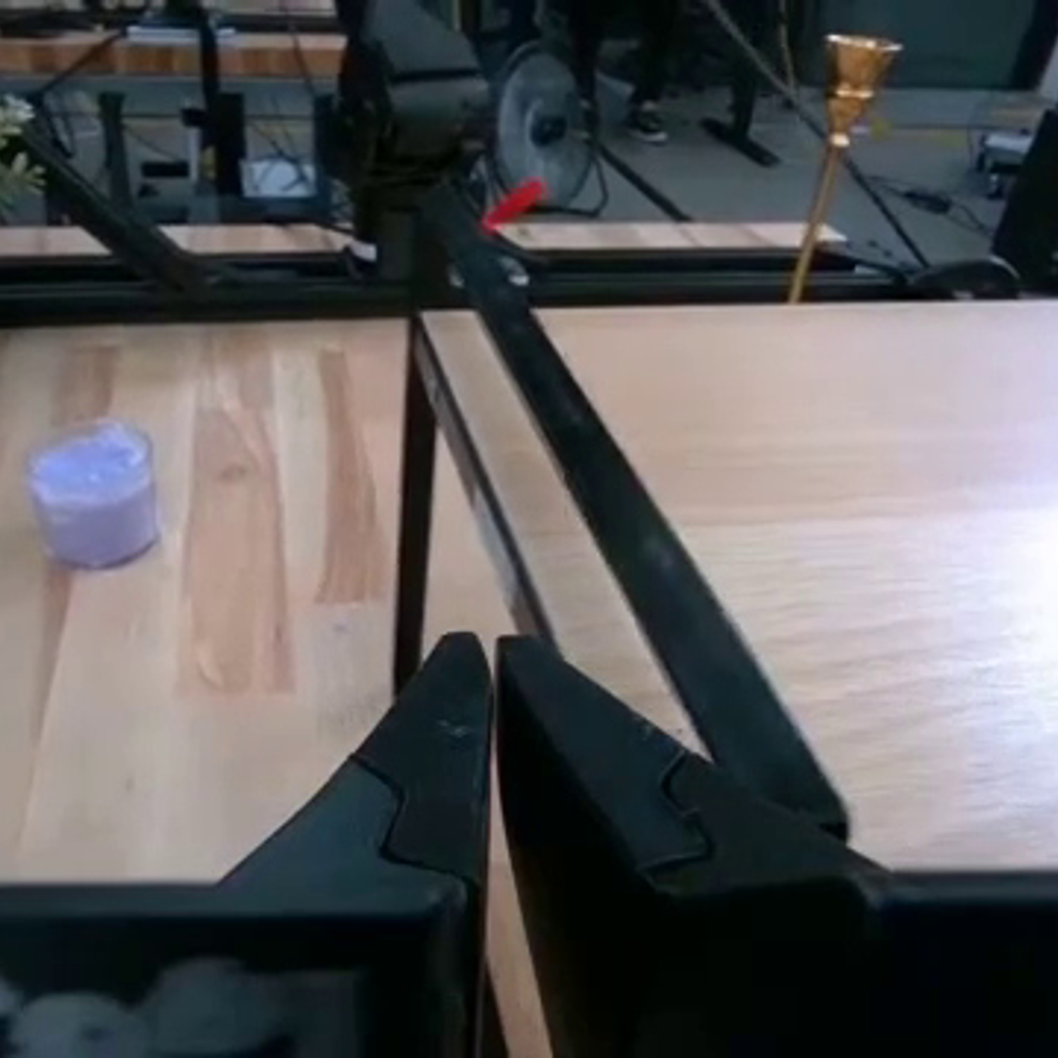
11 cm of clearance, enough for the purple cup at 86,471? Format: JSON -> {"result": true}
